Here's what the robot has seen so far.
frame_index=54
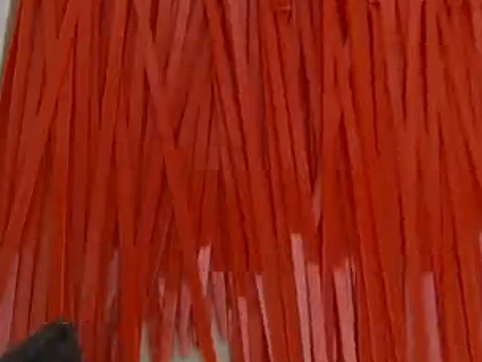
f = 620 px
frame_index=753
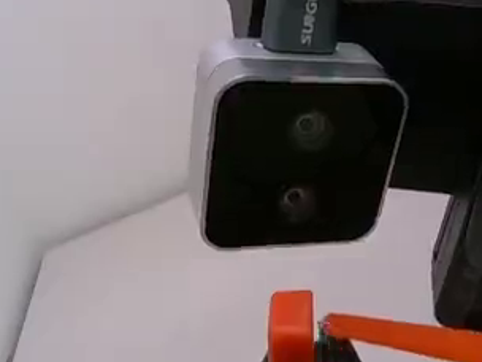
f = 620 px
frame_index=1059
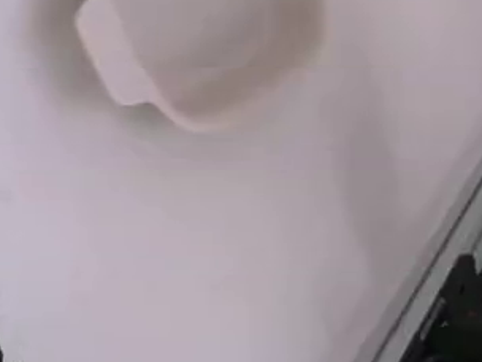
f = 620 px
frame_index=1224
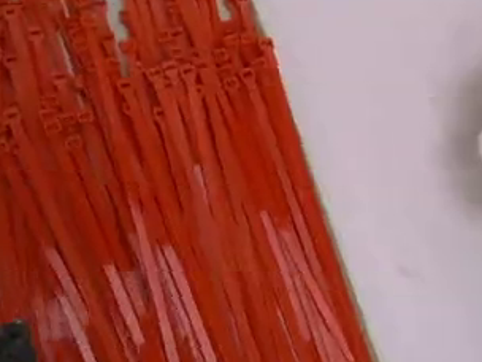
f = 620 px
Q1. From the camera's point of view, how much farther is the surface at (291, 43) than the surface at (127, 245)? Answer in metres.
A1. 0.055m.

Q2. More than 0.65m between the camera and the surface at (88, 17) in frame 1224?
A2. No.

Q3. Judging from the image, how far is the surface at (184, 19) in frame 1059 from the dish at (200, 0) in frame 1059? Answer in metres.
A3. 0.022m.

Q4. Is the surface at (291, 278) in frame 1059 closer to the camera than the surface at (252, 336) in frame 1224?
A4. No.

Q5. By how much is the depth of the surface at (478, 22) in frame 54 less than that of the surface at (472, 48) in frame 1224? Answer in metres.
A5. 0.114m.

